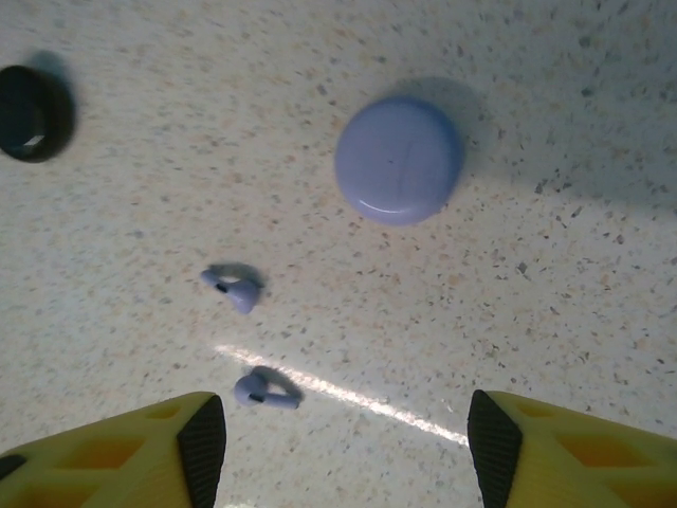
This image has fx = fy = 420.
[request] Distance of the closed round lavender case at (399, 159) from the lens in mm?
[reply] 153 mm
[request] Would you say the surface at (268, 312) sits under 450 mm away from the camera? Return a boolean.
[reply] true
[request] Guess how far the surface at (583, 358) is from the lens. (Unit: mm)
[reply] 161 mm
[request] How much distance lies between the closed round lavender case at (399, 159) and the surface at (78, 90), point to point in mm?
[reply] 183 mm
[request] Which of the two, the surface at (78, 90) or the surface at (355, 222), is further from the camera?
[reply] the surface at (78, 90)
